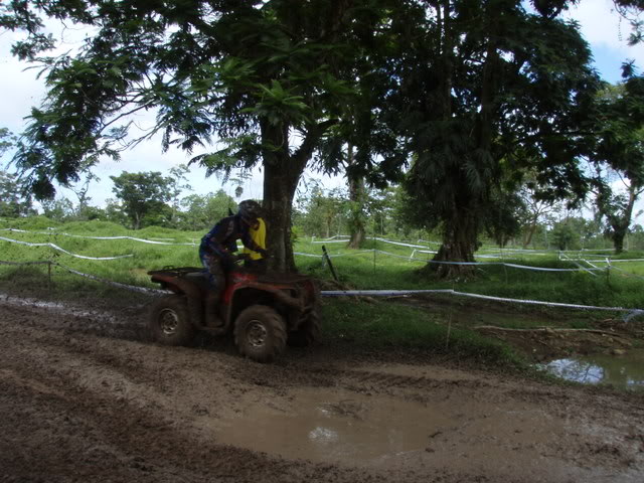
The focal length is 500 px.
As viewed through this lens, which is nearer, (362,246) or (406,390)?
(406,390)

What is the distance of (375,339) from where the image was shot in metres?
7.93

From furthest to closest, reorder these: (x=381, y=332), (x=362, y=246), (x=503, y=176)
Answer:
1. (x=362, y=246)
2. (x=503, y=176)
3. (x=381, y=332)

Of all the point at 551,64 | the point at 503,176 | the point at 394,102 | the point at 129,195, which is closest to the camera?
the point at 551,64

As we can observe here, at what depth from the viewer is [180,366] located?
6.21 metres

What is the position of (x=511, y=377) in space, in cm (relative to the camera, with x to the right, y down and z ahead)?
(241, 173, 638)

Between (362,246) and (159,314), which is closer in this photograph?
(159,314)

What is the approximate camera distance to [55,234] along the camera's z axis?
20.8 metres

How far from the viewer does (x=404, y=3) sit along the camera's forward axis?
10.8 m

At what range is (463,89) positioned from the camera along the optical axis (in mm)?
15359

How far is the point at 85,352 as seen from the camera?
668 cm

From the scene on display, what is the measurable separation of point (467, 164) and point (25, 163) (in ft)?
33.6

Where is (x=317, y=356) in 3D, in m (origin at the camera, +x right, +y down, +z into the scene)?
(-0.06, 1.61, 7.04)

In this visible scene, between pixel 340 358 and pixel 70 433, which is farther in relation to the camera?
pixel 340 358

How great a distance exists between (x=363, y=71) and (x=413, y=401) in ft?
28.0

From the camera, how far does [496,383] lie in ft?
19.9

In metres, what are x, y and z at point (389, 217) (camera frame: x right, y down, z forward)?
(4.22, -1.47, 31.17)

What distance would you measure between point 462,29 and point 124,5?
833 centimetres

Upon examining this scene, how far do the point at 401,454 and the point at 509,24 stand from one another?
1017cm

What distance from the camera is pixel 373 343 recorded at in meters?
7.79

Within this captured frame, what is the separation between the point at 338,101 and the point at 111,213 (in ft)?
135

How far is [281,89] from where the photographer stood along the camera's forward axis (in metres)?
5.54

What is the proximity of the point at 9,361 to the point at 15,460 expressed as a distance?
112 inches
